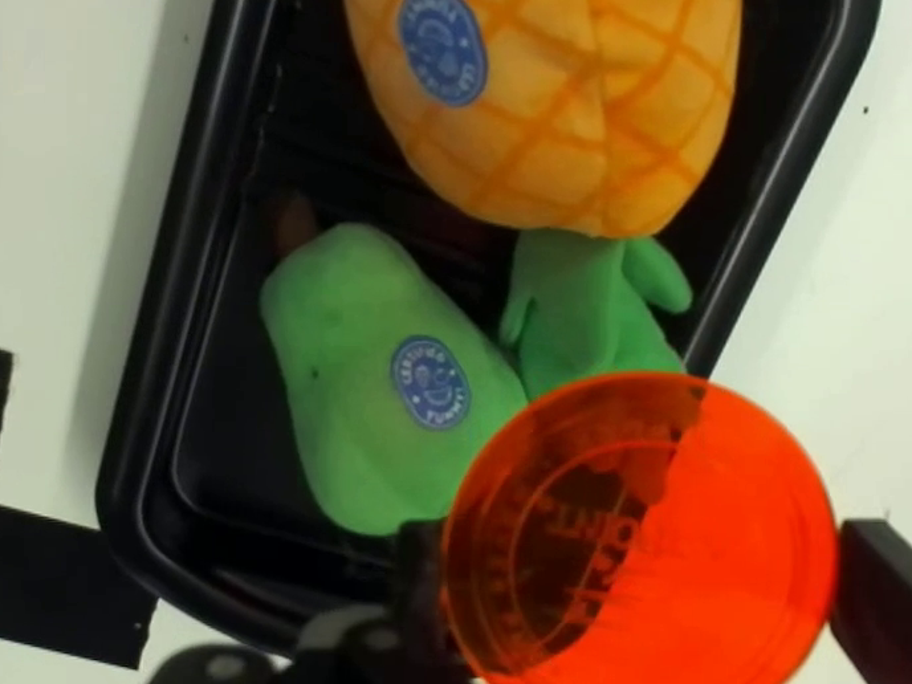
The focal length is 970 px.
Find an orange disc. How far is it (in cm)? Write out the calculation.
Pixel: (639, 533)
Edge pixels: (483, 451), (800, 665)
Span in the image = √((800 - 483)² + (665 - 451)²) = 382 px
Real span ≈ 6.2 cm
Distance = focal length · real span / span in the image = 970 · 6.2 / 382 = 15.7 cm
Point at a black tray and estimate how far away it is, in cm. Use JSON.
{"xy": [215, 526], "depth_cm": 30.2}
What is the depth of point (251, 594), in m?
0.298
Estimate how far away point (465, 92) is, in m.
0.194
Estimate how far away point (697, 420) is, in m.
0.159
